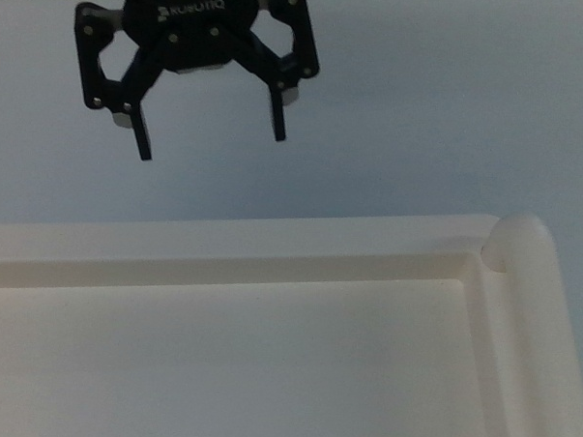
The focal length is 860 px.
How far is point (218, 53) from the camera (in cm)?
54.2
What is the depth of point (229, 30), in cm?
52.7
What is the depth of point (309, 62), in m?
0.55
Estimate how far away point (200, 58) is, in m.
0.54
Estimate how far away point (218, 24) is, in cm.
52.0
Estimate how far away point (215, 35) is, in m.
0.52
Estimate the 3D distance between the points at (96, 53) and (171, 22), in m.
0.05
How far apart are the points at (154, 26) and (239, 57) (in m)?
0.06
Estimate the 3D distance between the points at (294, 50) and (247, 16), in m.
0.04
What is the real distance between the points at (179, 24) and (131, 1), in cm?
3.1
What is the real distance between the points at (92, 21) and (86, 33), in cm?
0.8
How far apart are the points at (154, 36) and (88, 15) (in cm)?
4.1
